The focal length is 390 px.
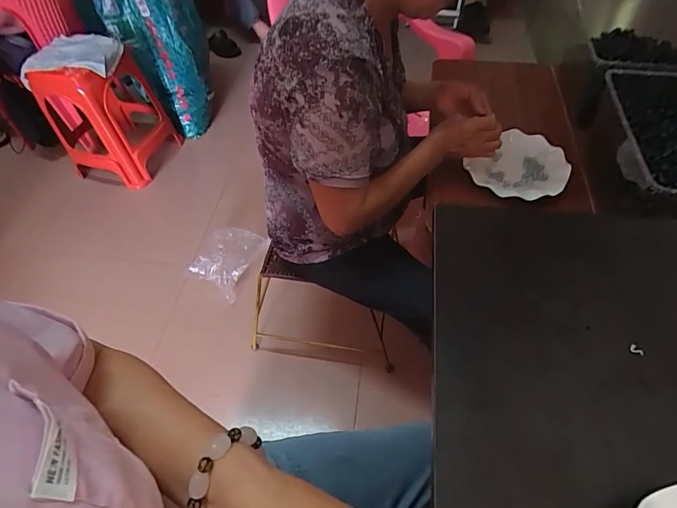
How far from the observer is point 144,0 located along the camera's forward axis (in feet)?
4.276

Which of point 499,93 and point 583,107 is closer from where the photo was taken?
point 583,107

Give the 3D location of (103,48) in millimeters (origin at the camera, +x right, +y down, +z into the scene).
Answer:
(-753, -657, 1264)

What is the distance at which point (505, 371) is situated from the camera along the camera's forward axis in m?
0.312

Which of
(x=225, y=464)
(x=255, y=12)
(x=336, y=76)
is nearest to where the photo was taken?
(x=225, y=464)

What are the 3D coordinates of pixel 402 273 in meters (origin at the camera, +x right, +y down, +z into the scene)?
(0.115, 0.035, 0.711)

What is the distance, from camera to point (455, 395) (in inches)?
11.85

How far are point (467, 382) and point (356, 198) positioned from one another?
1.205 feet

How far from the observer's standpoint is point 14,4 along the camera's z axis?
1.268 metres

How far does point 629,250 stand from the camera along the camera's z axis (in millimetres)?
375

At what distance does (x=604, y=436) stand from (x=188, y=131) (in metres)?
1.624

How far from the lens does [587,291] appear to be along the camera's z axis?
35.2 centimetres

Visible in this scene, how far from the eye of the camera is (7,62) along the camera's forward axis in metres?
1.280

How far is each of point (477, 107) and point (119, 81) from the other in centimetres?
147.0

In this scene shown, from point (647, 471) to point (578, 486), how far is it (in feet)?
0.157

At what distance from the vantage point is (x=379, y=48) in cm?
59.2

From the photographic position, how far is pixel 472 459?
27.9 centimetres

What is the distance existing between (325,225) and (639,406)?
19.52 inches

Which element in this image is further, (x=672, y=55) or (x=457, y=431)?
(x=672, y=55)

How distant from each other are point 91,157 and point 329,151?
1.206 meters

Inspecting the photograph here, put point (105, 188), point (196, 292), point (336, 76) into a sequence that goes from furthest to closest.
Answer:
point (105, 188) > point (196, 292) > point (336, 76)

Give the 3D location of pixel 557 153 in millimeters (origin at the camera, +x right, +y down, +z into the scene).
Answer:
(402, -186, 729)

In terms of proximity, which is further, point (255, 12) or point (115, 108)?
point (255, 12)
